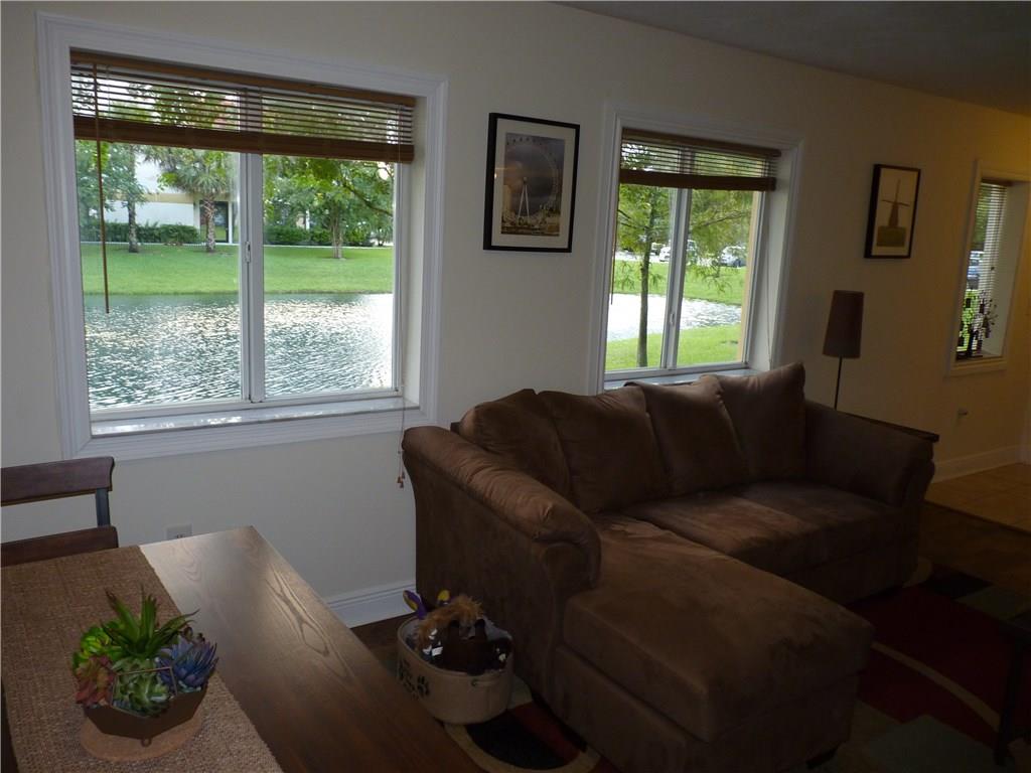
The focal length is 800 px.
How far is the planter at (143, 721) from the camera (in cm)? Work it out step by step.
Opposite edges: (83, 711), (207, 691)
Real size: about 20.9 cm
Size in pixels = sqrt((207 - 83)^2 + (711 - 691)^2) = 126 px
Depth = focal length * real size / size in pixels = 800 * 20.9 / 126 = 132.7 cm
